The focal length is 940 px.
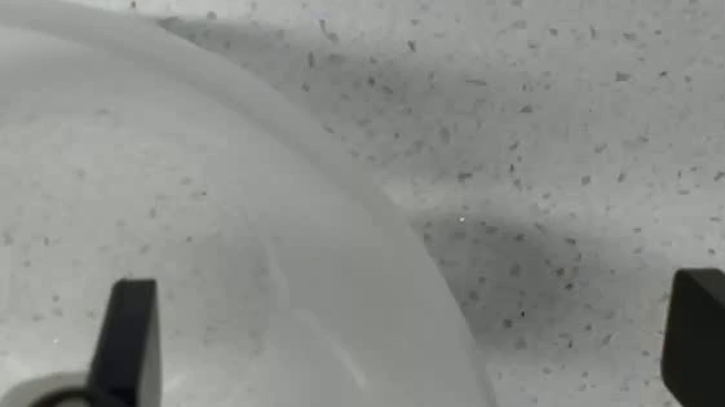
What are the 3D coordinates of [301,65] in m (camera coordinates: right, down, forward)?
(-0.015, -0.034, 0.232)

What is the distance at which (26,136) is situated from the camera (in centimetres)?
23.5

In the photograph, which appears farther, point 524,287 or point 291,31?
point 524,287

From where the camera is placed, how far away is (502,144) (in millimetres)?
245

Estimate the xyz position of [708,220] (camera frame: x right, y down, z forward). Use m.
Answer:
(0.088, 0.004, 0.258)

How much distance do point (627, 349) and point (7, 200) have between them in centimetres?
17.5

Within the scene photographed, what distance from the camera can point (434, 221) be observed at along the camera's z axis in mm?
253

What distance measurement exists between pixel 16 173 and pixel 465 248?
0.121 metres

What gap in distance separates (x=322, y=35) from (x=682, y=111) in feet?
0.297

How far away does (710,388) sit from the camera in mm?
155

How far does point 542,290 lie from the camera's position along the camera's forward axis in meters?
0.264

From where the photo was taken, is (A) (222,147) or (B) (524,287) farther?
(B) (524,287)

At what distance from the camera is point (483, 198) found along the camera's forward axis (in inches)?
9.88

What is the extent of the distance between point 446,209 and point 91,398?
152 mm

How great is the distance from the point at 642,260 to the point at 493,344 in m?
0.046

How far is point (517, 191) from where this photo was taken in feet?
0.823

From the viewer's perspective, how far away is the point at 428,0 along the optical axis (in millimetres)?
228

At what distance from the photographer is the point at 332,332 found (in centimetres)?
25.1

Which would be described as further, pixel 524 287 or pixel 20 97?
pixel 524 287

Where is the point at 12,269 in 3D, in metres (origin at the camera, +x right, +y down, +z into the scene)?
(-0.097, 0.018, 0.251)

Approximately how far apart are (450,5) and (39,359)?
0.493 feet
